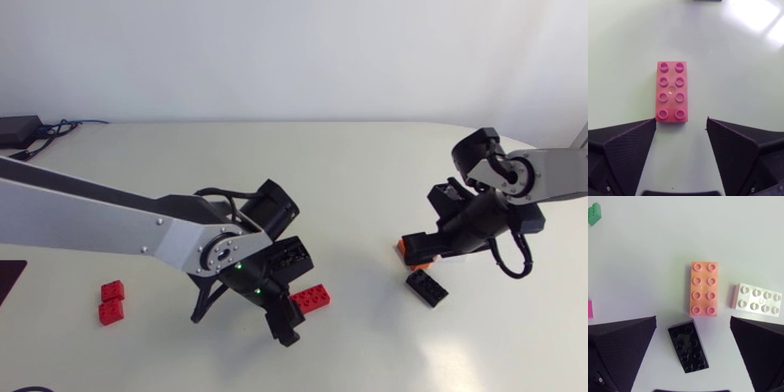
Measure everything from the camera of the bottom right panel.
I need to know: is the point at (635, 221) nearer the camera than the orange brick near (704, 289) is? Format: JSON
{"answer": false}
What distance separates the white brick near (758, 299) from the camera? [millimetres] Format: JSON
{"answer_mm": 128}
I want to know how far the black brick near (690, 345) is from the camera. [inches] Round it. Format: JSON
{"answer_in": 5}
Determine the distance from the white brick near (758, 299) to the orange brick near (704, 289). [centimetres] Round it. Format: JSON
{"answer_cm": 7}
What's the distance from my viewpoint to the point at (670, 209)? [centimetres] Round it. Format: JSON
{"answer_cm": 17}
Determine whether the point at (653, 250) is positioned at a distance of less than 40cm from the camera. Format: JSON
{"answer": true}
